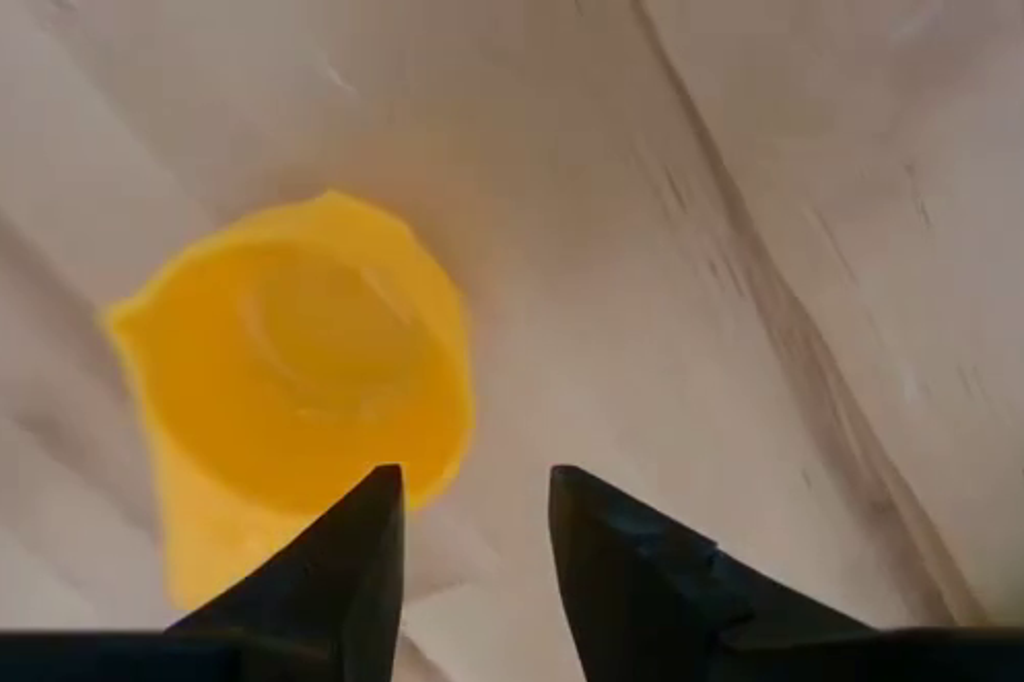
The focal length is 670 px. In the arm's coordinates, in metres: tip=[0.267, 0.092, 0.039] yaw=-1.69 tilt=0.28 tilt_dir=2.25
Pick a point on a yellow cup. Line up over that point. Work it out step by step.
Yellow cup: at (301, 392)
Spot straight below the gripper: (509, 348)
Error right in the image ≈ -0.046 m
Error up in the image ≈ -0.013 m
Image right, in the arm's axes = (cos(yaw), sin(yaw)) = (cos(-1.69), sin(-1.69)) = (-0.119, -0.993)
Image up, in the arm's axes = (-sin(yaw), cos(yaw)) = (0.993, -0.119)
Move = error right * image right + error up * image up = -0.046 * (-0.119, -0.993) + (-0.013) * (0.993, -0.119) = (-0.007, 0.047) m
New position = tip + move = (0.267, 0.092) + (-0.007, 0.047) = (0.260, 0.139) m
Distance to move = sqrt((-0.007)^2 + 0.047^2) = 0.048 m
Lined up before the move (within 0.02 m)? 0.048 >= 0.02, so no
